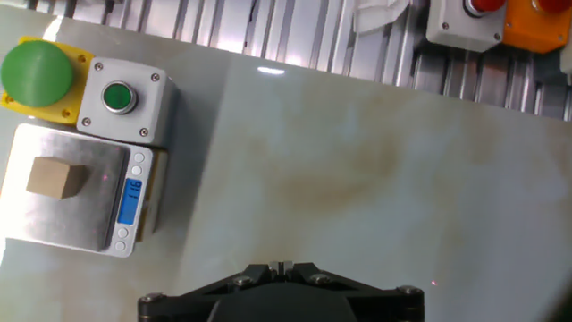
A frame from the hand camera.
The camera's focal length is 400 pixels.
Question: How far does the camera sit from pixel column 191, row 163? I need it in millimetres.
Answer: about 442 millimetres

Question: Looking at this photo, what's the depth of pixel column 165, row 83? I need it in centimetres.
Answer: about 37.9 centimetres

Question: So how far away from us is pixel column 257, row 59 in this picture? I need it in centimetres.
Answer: about 45.6 centimetres

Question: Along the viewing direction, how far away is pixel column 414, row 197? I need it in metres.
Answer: about 0.464 metres

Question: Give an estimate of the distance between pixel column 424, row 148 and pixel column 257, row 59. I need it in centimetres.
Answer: about 21.7 centimetres

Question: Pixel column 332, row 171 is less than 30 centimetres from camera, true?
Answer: no

